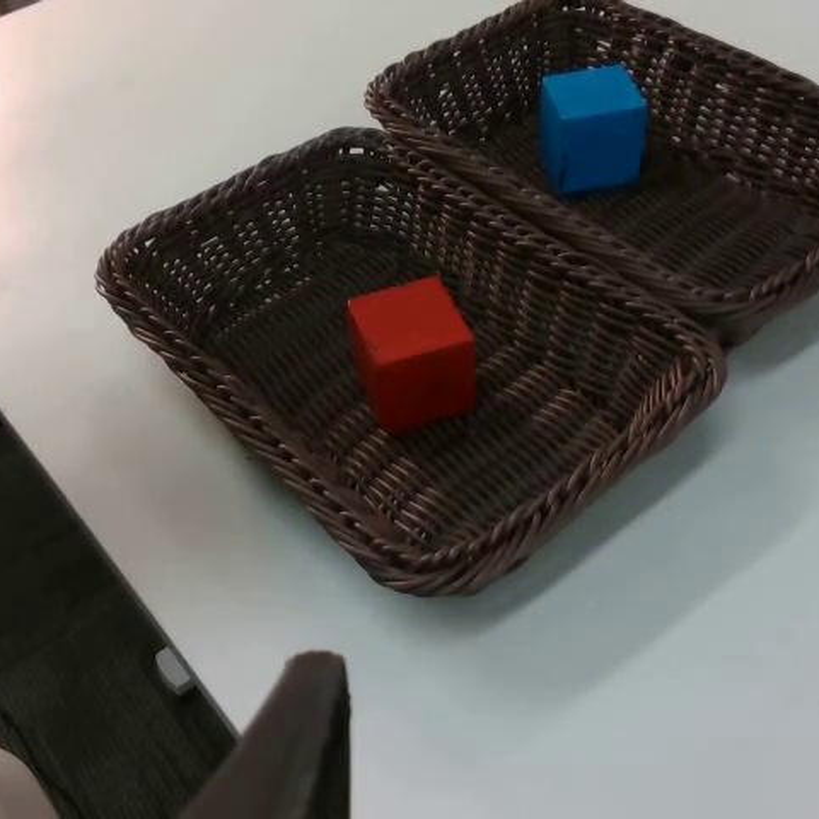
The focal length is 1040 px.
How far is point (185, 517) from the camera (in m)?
0.499
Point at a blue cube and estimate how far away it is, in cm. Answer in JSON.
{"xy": [592, 106], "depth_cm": 58.7}
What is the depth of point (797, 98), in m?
0.587
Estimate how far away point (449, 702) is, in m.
0.423
